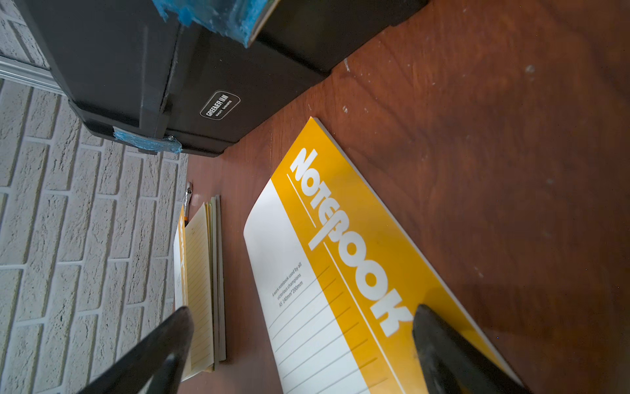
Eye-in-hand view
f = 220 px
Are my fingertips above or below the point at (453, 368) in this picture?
Above.
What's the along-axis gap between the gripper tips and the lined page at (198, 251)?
197mm.
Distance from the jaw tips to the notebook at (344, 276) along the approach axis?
36mm.
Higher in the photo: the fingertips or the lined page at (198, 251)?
The lined page at (198, 251).
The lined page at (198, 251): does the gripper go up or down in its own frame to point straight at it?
Down.
